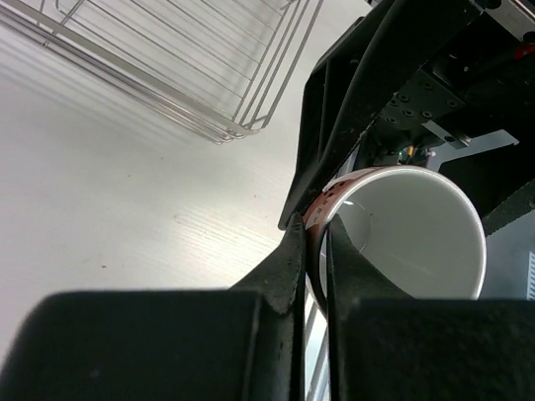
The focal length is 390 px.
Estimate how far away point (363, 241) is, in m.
0.20
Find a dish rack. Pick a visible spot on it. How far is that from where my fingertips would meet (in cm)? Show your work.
Where the fingertips would meet: pixel (316, 222), depth ≈ 14.9 cm
Dish rack: pixel (195, 24), depth ≈ 49.0 cm
Forward = object depth - fingertip depth = 49.0 - 14.9 = 34.1 cm
Right of the fingertips ≈ -15.8 cm
Down from the fingertips ≈ -21.0 cm
Total distance = √(forward² + right² + down²) = √(34.1² + (-15.8)² + (-21.0)²) = 43.1 cm
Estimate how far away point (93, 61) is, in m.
0.41
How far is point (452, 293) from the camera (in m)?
0.16
